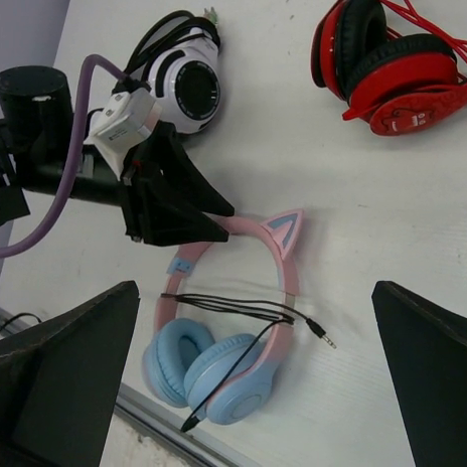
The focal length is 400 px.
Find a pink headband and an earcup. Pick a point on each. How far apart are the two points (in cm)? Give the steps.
Pink headband: at (278, 230), depth ~ 39.2 cm
Earcup: at (184, 338), depth ~ 42.3 cm
Offset across the image ~ 15.2 cm
Depth offset = 42.3 - 39.2 = 3.1 cm
Total distance = sqrt(offset across the image**2 + depth offset**2) = sqrt(15.2**2 + 3.1**2) = 15.5 cm
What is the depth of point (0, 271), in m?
0.804
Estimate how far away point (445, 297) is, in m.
0.322
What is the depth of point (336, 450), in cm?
35.0
